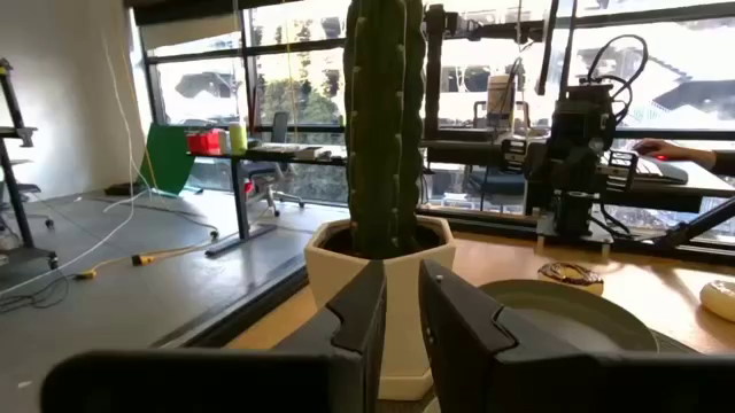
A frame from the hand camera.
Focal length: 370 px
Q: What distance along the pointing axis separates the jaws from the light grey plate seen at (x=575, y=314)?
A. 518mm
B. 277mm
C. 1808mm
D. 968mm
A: B.
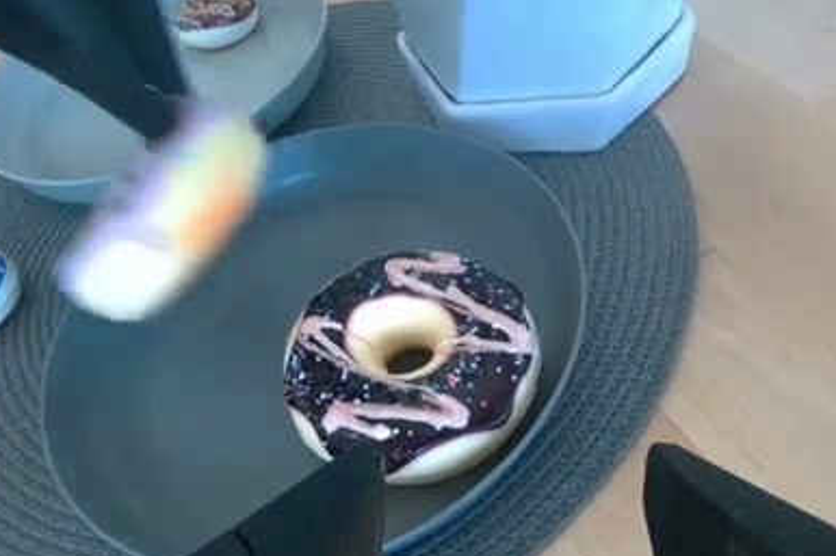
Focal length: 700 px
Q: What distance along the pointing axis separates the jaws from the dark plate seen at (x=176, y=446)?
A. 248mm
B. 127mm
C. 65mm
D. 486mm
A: B.
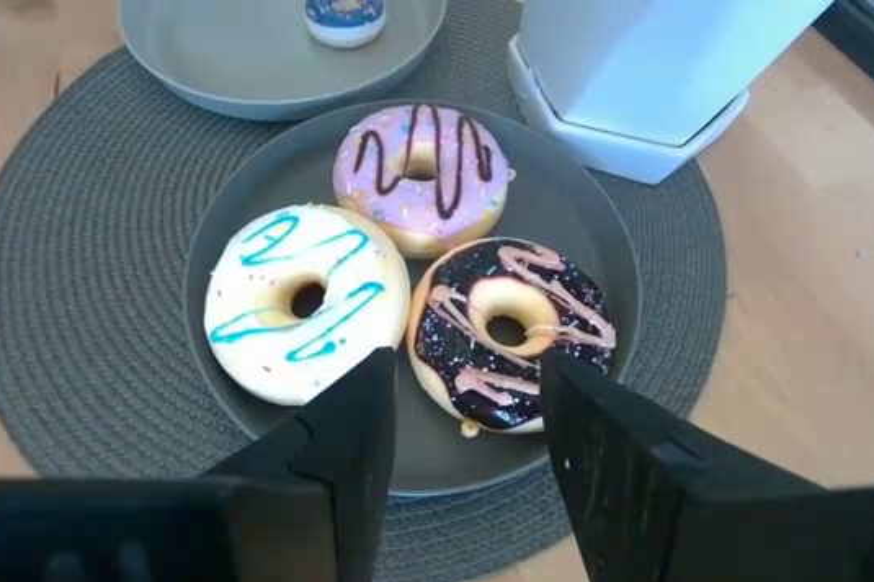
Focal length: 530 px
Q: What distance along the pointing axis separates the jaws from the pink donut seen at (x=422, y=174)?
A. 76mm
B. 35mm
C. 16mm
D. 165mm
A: D.
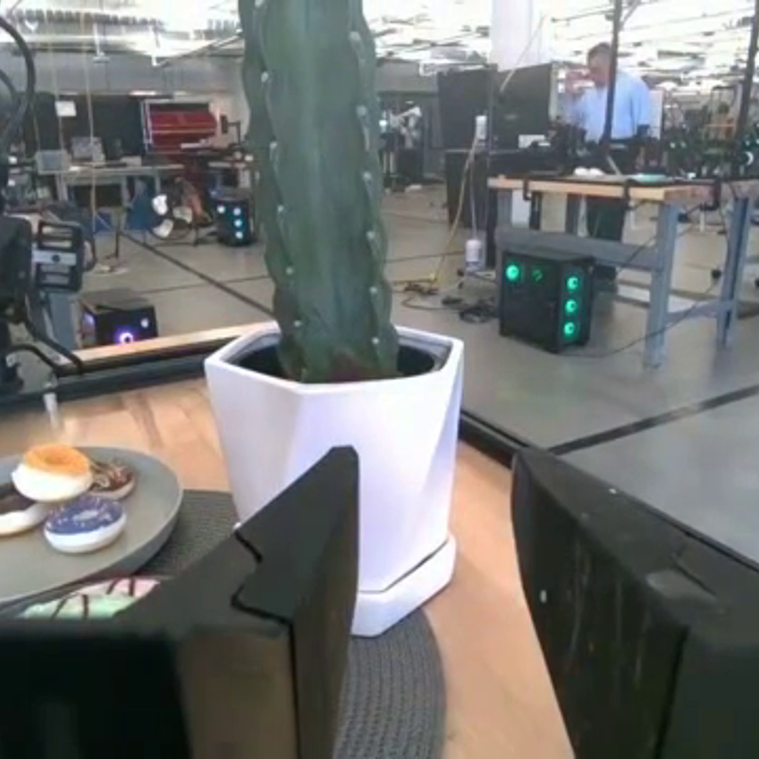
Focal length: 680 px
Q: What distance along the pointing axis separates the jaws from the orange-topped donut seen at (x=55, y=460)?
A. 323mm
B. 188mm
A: A.
